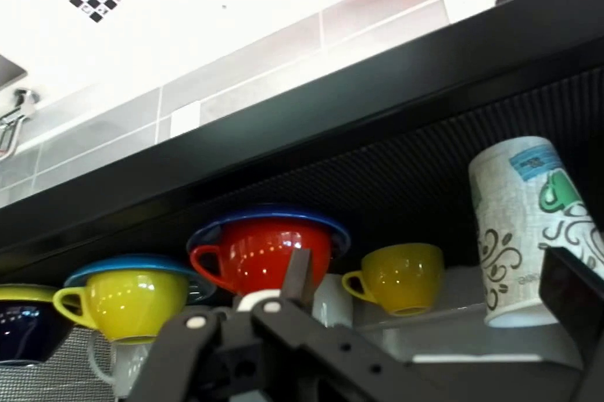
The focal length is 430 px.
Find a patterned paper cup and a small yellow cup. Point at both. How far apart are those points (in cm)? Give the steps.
Patterned paper cup: pixel (521, 232), depth: about 25.3 cm
Small yellow cup: pixel (403, 276), depth: about 44.4 cm
Gap in the image plane: about 7.2 cm
Depth gap = 44.4 - 25.3 = 19.1 cm
Total distance = sqrt(gap in the image plane^2 + depth gap^2) = sqrt(7.2^2 + 19.1^2) = 20.4 cm
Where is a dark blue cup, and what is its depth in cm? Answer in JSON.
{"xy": [18, 330], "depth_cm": 43.4}
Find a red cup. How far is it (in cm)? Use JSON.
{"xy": [270, 252], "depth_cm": 32.3}
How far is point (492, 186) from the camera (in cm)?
28.1
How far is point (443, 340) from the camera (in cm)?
51.0
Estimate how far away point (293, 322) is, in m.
0.108
